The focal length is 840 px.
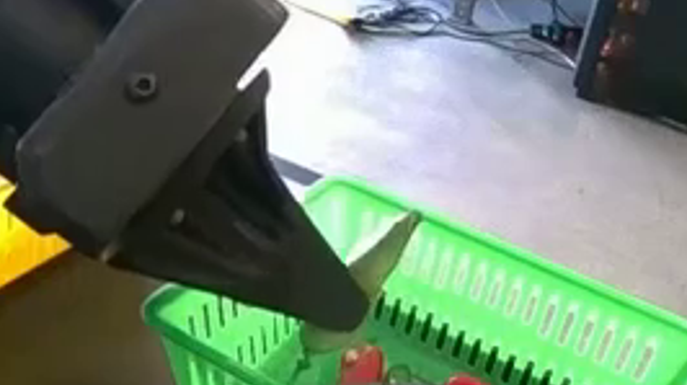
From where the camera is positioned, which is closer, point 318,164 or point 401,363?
point 401,363

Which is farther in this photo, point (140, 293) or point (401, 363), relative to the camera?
point (140, 293)

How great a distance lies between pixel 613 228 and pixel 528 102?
2.302 ft

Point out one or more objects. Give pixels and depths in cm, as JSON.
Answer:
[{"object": "green basket", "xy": [512, 337], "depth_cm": 30.3}]

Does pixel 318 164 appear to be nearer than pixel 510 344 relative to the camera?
No

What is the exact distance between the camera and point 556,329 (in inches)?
11.56

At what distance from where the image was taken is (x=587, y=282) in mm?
285

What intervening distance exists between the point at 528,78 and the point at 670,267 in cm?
101.9

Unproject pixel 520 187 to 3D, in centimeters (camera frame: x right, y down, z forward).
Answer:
(45.9, -0.9, 220.8)

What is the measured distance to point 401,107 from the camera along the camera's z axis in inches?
99.57

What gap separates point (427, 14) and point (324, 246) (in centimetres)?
309.8

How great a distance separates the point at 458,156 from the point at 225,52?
2186 mm

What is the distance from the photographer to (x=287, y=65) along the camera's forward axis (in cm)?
269.7

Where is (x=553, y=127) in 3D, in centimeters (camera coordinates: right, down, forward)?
(62.3, -18.6, 253.7)

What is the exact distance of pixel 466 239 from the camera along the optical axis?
0.303 metres

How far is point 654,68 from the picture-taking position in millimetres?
2625

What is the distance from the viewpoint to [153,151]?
0.142m

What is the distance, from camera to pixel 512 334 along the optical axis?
30.3 cm
